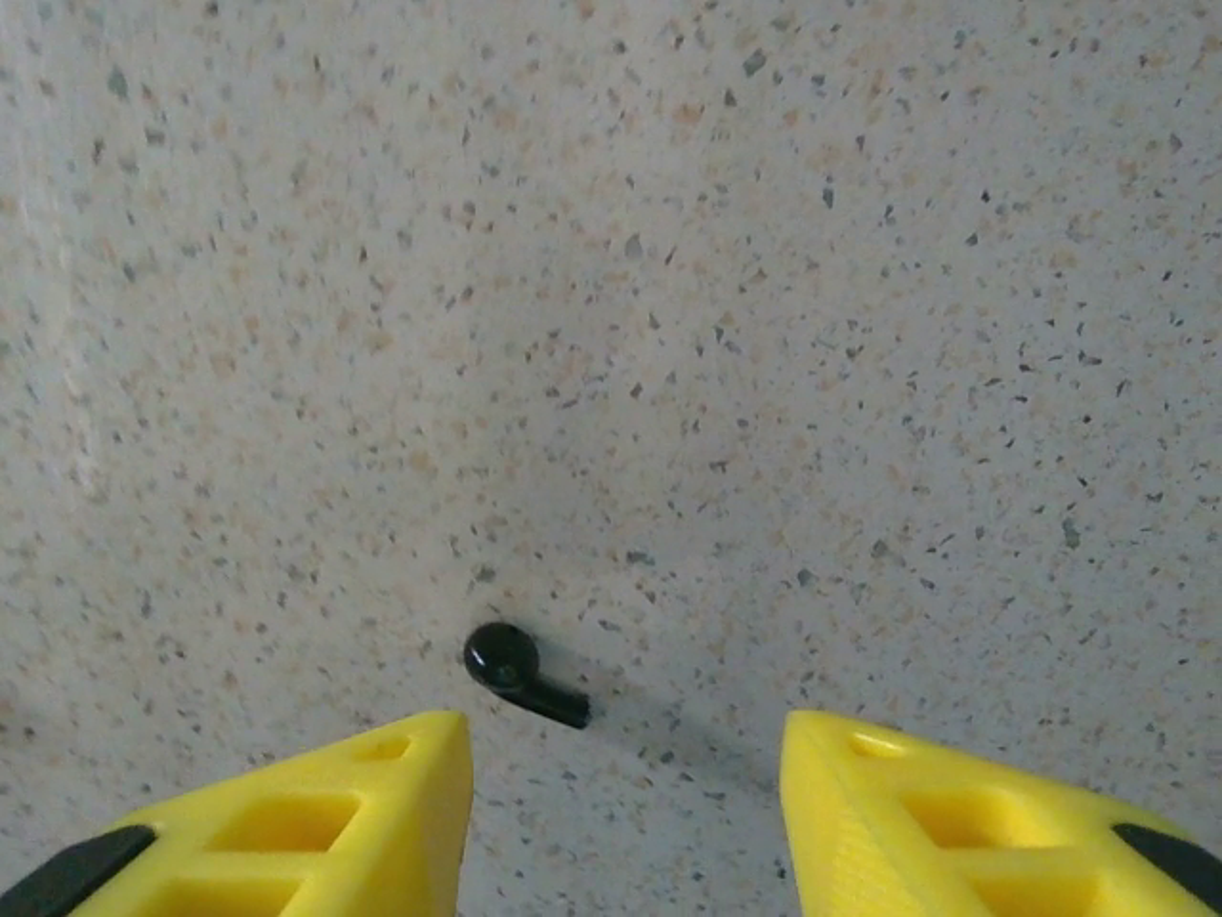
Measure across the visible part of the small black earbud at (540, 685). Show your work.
Physical span ≈ 3.1 cm
Opposite edges: (472, 635), (587, 721)
Span in pixels = √((587 - 472)² + (721 - 635)²) = 144 px
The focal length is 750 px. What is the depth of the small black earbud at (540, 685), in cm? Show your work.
Depth = focal length · physical span / span in pixels = 750 · 3.1 / 144 = 16.1 cm
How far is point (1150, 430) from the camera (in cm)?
16.2
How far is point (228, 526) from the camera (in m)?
0.148
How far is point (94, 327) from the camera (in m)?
0.138
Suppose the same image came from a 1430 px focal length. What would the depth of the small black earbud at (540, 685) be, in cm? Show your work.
Depth = focal length · physical span / span in pixels = 1430 · 3.1 / 144 = 30.8 cm
